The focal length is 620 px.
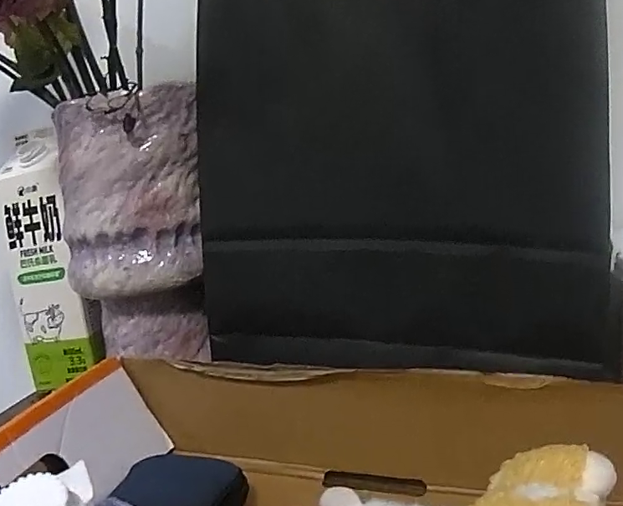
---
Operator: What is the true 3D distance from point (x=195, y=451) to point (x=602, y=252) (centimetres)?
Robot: 26.3
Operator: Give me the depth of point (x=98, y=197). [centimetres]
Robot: 41.7
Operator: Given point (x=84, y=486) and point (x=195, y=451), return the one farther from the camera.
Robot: point (x=195, y=451)
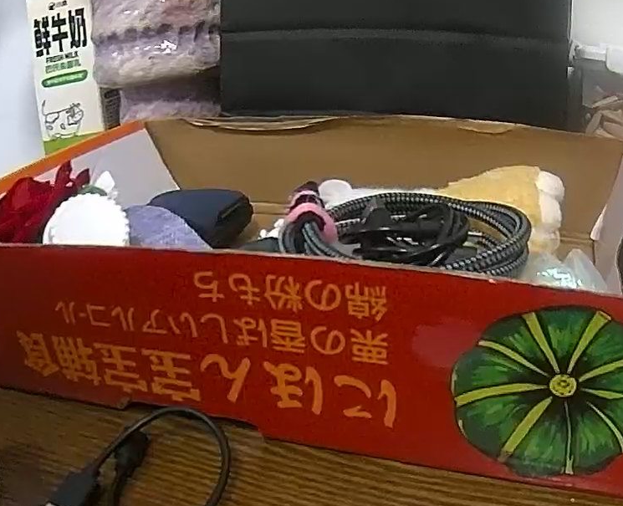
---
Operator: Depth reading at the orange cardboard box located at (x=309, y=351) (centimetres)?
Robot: 18.1
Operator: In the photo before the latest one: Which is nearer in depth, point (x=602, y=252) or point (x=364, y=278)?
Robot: point (x=602, y=252)
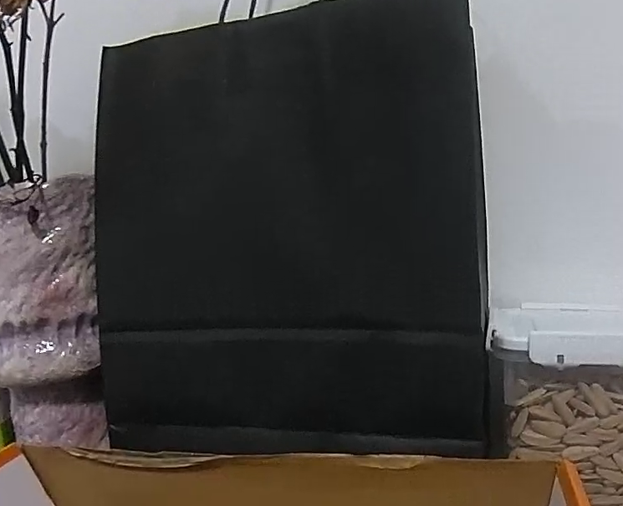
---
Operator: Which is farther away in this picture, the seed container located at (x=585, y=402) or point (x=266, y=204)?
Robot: point (x=266, y=204)
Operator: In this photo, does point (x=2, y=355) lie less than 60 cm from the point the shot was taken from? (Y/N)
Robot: Y.
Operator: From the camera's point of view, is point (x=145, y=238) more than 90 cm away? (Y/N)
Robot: N.
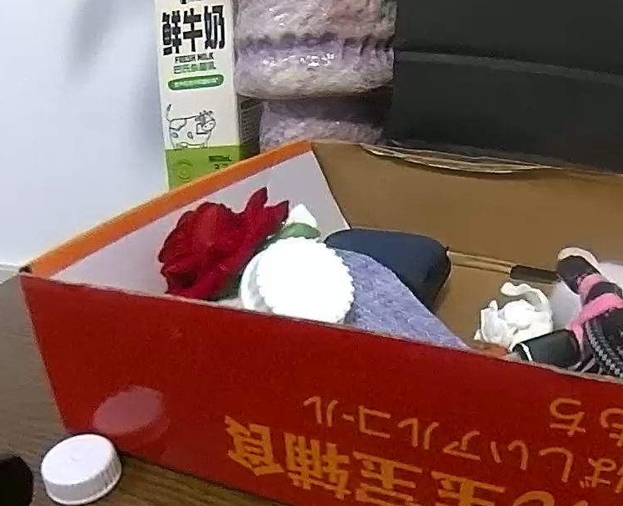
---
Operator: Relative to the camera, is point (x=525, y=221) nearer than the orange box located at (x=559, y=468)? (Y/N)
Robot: N.
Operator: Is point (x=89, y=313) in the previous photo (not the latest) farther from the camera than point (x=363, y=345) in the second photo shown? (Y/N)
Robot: Y.
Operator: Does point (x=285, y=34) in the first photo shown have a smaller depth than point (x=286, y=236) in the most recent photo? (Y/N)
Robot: N.
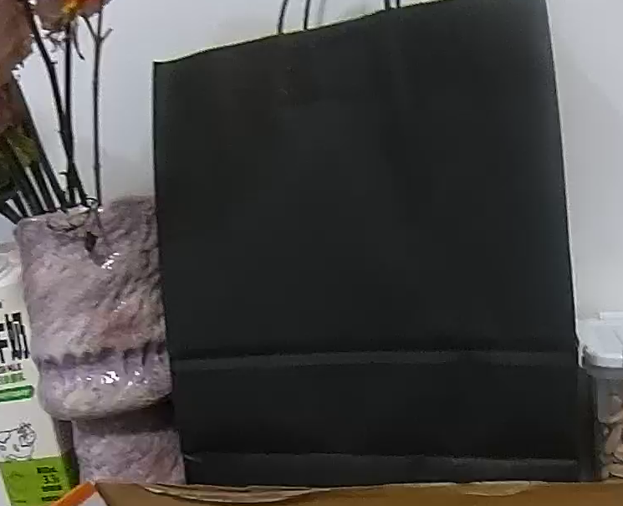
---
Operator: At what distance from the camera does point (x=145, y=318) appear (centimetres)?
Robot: 41.9
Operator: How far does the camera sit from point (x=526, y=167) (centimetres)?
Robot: 30.2
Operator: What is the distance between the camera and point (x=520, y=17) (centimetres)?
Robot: 29.4
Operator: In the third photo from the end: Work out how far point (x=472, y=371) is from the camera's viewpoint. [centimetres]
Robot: 32.2
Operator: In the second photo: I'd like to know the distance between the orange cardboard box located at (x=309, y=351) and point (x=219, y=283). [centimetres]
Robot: 3.3
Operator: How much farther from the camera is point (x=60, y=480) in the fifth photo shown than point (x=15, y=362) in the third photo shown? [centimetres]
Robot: 6.5
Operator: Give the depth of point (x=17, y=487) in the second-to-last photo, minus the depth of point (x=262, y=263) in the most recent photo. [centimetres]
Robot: -23.5
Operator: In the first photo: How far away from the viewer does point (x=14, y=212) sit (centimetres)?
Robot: 49.5
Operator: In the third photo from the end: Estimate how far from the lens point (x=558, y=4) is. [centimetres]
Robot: 40.5
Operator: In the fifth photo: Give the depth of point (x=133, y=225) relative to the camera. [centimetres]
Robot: 42.1
